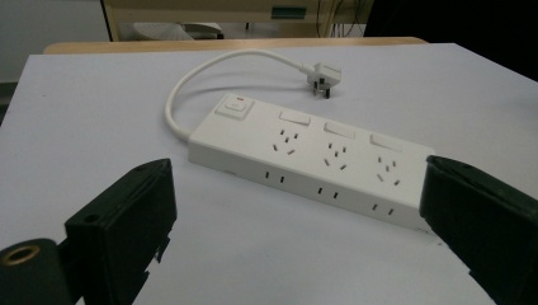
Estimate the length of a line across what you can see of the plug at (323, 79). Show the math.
Physical span ≈ 4.0 cm
Endpoints: (307, 73), (335, 84)
Span in the image = √((335 − 307)² + (84 − 73)²) = 30 px
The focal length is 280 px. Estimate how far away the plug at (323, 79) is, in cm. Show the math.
Distance = focal length × physical span / span in the image = 280 × 4.0 / 30 = 37.3 cm
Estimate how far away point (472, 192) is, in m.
0.072
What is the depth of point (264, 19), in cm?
149.6
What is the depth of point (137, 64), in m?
0.358
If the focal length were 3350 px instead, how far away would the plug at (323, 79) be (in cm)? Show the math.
Distance = focal length × physical span / span in the image = 3350 × 4.0 / 30 = 446.7 cm
